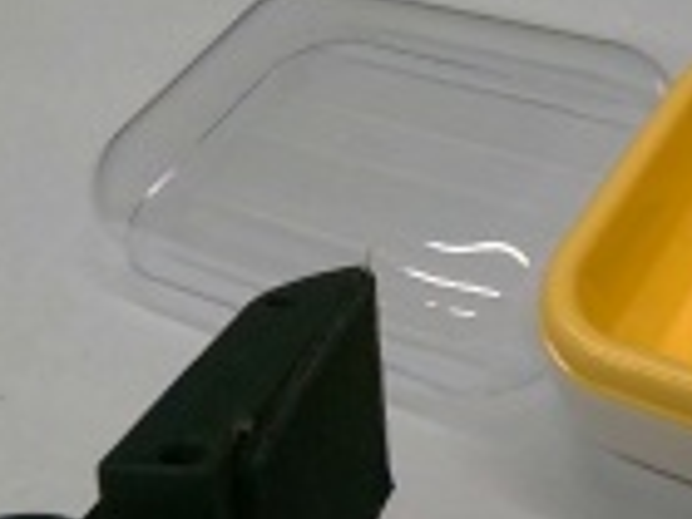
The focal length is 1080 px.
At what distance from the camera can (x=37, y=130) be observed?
13.40 inches

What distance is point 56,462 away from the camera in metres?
0.252

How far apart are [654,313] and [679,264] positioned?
0.045ft

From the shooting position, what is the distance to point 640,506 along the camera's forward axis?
196 mm

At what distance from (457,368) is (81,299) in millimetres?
102

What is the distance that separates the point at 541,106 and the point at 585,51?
0.078 ft

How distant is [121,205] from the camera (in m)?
0.305

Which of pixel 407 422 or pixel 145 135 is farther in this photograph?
pixel 145 135

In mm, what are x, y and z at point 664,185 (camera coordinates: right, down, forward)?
(64, -15, 210)

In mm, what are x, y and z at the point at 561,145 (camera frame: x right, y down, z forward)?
(54, -29, 268)

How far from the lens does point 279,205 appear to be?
286 mm

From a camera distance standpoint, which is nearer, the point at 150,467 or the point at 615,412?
the point at 150,467

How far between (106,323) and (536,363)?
0.107m

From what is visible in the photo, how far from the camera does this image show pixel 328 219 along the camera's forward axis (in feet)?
0.907

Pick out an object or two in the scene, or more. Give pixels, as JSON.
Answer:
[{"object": "clear plastic lid", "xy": [358, 165]}]

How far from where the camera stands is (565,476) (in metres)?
0.206

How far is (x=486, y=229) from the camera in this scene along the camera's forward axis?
0.257 m
